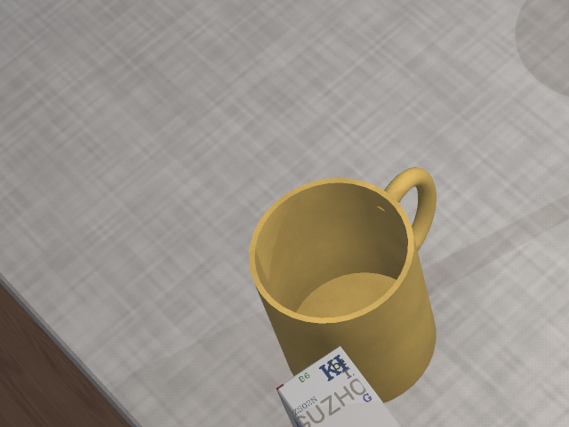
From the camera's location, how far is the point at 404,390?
3.043 feet

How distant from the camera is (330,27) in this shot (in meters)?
1.065

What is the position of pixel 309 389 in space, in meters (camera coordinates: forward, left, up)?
(0.836, -0.012, -0.084)

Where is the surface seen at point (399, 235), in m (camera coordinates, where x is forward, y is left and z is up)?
(0.901, -0.060, -0.011)

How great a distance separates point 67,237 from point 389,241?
208 mm

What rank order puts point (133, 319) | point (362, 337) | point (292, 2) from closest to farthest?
point (362, 337) → point (133, 319) → point (292, 2)

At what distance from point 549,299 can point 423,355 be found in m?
0.078

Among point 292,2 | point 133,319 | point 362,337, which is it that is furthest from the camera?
point 292,2

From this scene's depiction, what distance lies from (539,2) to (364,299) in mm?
223

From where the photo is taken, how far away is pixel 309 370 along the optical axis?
33.12 inches

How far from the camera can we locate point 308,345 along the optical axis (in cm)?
87.4

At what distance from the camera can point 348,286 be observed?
0.964 meters

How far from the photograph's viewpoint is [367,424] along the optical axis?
82.1 centimetres

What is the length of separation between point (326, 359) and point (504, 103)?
242 millimetres

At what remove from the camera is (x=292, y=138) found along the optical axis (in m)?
1.028

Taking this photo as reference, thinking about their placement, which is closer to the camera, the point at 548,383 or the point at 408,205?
the point at 548,383

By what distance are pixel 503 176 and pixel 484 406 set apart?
0.469ft

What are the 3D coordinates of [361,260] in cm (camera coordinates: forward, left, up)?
(95.5, -4.2, -2.6)

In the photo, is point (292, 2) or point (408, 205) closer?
point (408, 205)

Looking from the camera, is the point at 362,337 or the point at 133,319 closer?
the point at 362,337

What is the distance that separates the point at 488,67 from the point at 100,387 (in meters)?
0.294

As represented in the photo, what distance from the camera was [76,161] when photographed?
104.8 cm

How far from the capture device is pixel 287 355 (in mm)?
915
